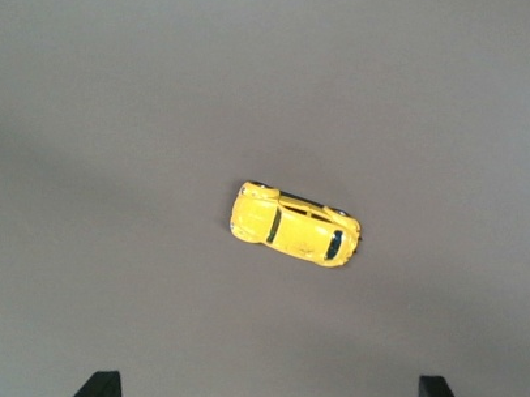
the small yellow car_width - 5 cm
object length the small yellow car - 10 cm
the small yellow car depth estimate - 39 cm
